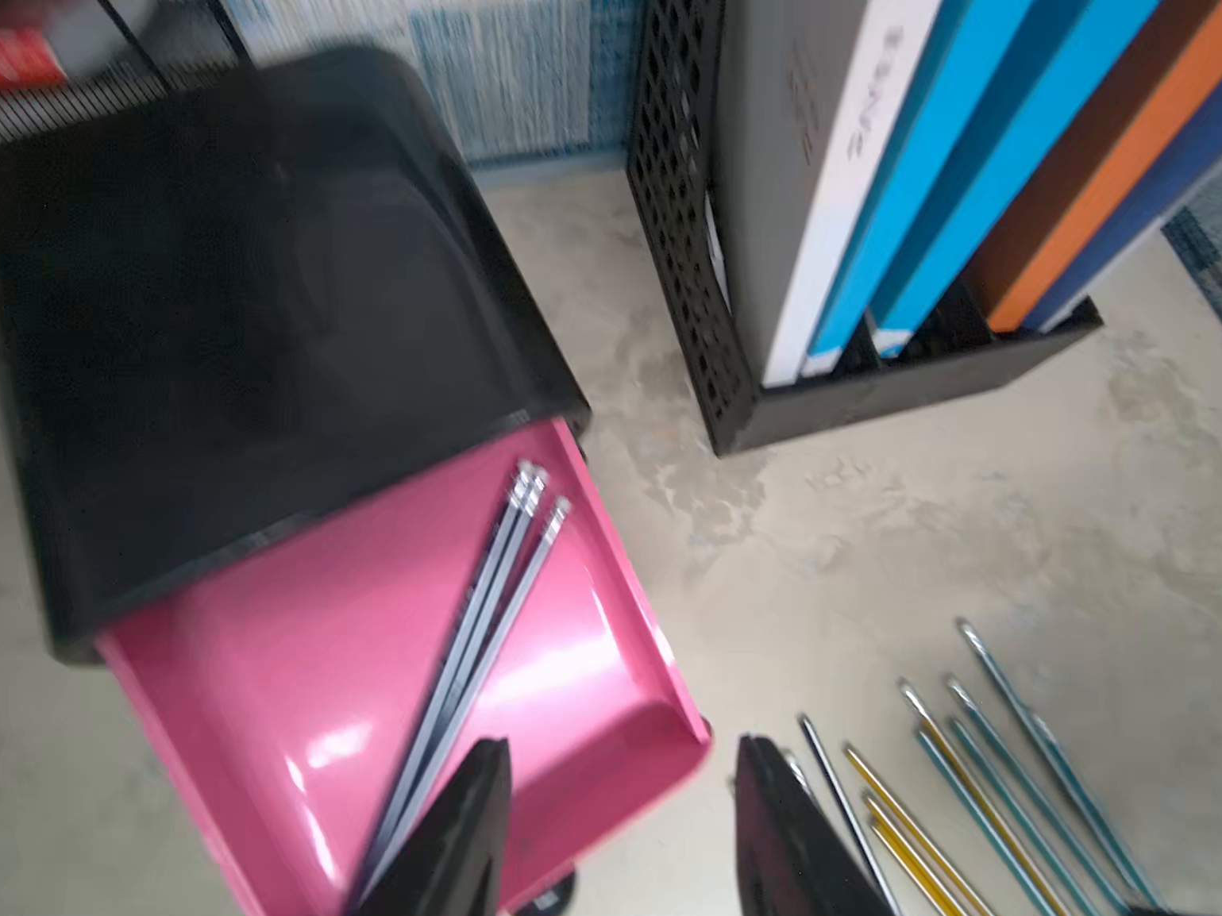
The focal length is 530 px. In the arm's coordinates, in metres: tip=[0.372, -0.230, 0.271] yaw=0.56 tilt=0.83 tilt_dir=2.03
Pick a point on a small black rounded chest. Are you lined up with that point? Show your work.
Small black rounded chest: pixel (235, 290)
Spot straight below the gripper: (589, 714)
Error right in the picture: about -0.137 m
Error up in the picture: about 0.138 m
Picture right, in the arm's axes = (cos(yaw), sin(yaw)) = (cos(0.56), sin(0.56)) = (0.847, 0.531)
Picture up, in the arm's axes = (-sin(yaw), cos(yaw)) = (-0.531, 0.847)
Move = error right * picture right + error up * picture up = -0.137 * (0.847, 0.531) + 0.138 * (-0.531, 0.847) = (-0.189, 0.044) m
New position = tip + move = (0.372, -0.230) + (-0.189, 0.044) = (0.183, -0.186) m
Length of the move = sqrt((-0.189)^2 + 0.044^2) = 0.194 m
Lined up (within 0.02 m)? 0.194 >= 0.02, so no
